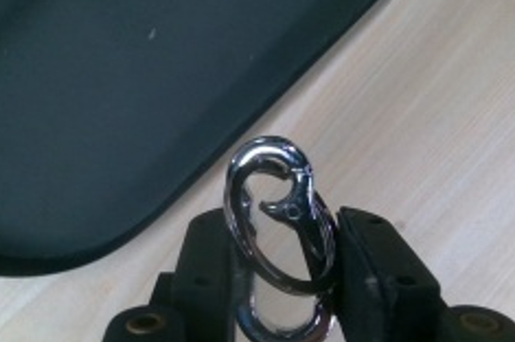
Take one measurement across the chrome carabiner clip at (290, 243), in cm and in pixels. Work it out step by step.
Actual span ~ 1.9 cm
Edges: (240, 250), (334, 237)
Span in pixels = sqrt((334 - 240)**2 + (250 - 237)**2) = 95 px
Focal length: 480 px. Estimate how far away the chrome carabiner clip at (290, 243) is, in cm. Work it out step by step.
Depth = focal length * actual span / span in pixels = 480 * 1.9 / 95 = 9.6 cm
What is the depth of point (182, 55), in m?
0.216
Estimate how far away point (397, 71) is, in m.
0.227
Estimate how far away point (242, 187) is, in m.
0.094
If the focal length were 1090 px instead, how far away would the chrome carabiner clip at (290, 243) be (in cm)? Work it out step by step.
Depth = focal length * actual span / span in pixels = 1090 * 1.9 / 95 = 21.8 cm
